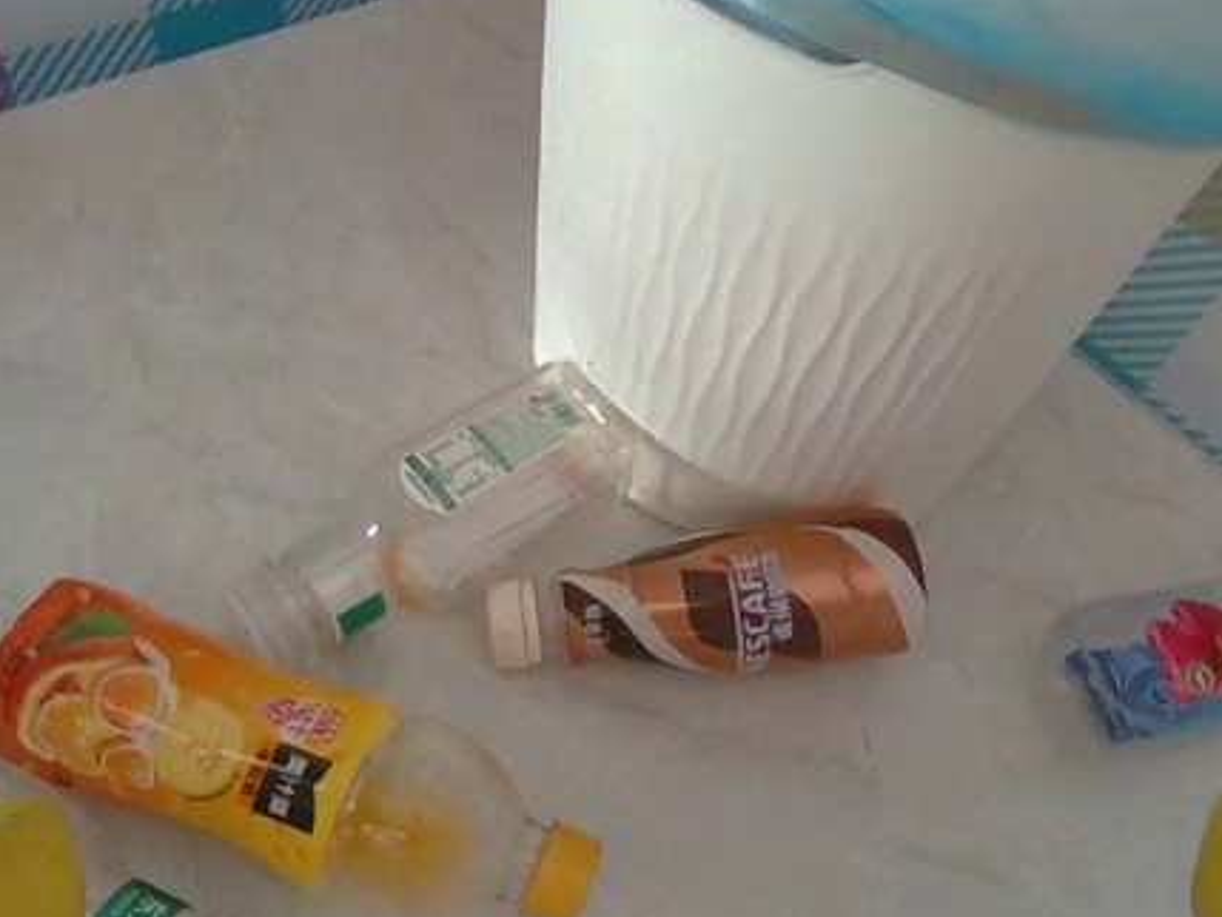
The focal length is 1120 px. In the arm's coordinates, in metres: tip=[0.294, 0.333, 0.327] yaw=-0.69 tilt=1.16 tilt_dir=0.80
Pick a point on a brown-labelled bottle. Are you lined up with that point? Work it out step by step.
Brown-labelled bottle: at (813, 588)
Going straight down, the gripper lands: below the image
Error right in the image: about 0.114 m
Error up in the image: about 0.186 m
Image right, in the arm's axes = (cos(yaw), sin(yaw)) = (cos(-0.69), sin(-0.69)) = (0.771, -0.637)
Image up, in the arm's axes = (-sin(yaw), cos(yaw)) = (0.637, 0.771)
Move = error right * image right + error up * image up = 0.114 * (0.771, -0.637) + 0.186 * (0.637, 0.771) = (0.206, 0.071) m
Target = tip + move = (0.294, 0.333) + (0.206, 0.071) = (0.500, 0.404) m
Distance to move = sqrt(0.206^2 + 0.071^2) = 0.218 m
Lined up (within 0.02 m)? 0.218 >= 0.02, so no
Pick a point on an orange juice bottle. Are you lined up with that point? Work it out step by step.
Orange juice bottle: at (109, 699)
Going straight down, the gripper lands: below the image
Error right in the image: about -0.118 m
Error up in the image: about 0.124 m
Image right, in the arm's axes = (cos(yaw), sin(yaw)) = (cos(-0.69), sin(-0.69)) = (0.771, -0.637)
Image up, in the arm's axes = (-sin(yaw), cos(yaw)) = (0.637, 0.771)
Move = error right * image right + error up * image up = -0.118 * (0.771, -0.637) + 0.124 * (0.637, 0.771) = (-0.012, 0.171) m
Target = tip + move = (0.294, 0.333) + (-0.012, 0.171) = (0.282, 0.504) m
Distance to move = sqrt((-0.012)^2 + 0.171^2) = 0.171 m
Lined up (within 0.02 m)? 0.171 >= 0.02, so no
